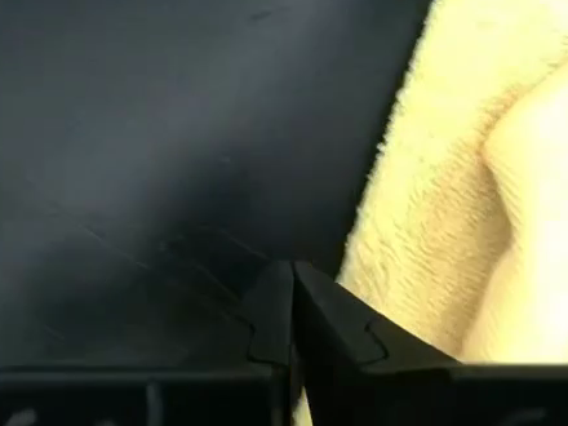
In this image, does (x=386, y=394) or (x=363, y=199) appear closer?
(x=386, y=394)

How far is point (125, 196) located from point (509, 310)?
0.369ft

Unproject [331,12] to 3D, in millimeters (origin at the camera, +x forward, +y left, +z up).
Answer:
(133, -15, 64)

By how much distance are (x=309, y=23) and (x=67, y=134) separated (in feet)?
0.27

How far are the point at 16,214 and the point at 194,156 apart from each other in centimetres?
5.4

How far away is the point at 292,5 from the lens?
130mm

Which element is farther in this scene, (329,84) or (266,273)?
(329,84)

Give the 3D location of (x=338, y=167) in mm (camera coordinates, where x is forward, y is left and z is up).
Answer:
(134, -17, 15)

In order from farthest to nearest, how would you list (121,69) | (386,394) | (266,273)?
(121,69), (266,273), (386,394)

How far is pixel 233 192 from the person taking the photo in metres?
0.13

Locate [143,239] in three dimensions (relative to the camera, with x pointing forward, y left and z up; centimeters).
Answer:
(12.2, 4.2, -0.8)

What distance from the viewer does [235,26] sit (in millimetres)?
126

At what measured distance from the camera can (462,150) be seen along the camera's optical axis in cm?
12.4

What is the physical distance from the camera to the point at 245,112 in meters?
0.13

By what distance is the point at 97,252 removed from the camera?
119 mm

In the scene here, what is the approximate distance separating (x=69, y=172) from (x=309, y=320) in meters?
0.08

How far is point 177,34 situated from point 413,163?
80mm

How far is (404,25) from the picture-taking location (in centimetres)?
13.7

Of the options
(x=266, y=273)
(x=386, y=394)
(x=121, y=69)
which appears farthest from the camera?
(x=121, y=69)

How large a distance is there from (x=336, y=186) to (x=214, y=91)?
48 mm

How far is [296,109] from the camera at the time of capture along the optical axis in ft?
0.43

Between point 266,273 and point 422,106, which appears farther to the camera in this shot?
point 422,106

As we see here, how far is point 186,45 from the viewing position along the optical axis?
0.12 meters
